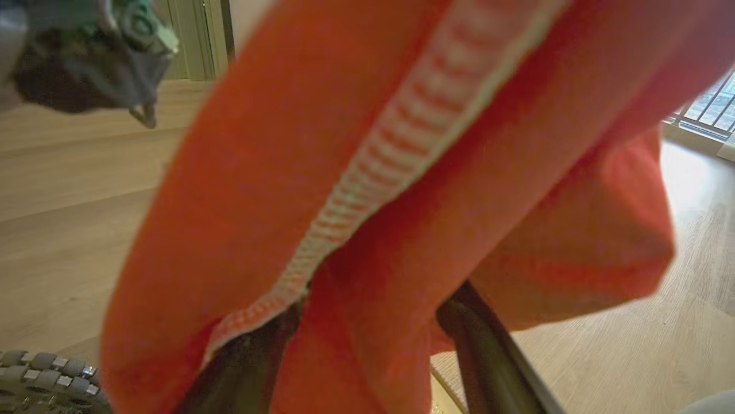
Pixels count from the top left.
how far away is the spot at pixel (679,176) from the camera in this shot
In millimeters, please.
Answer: 1758 mm
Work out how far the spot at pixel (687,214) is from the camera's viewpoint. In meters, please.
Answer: 1.350 m
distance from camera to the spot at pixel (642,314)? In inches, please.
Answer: 31.0 in
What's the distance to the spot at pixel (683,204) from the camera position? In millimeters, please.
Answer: 1429 mm
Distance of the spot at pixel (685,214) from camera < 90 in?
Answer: Yes
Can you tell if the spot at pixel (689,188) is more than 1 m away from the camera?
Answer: Yes
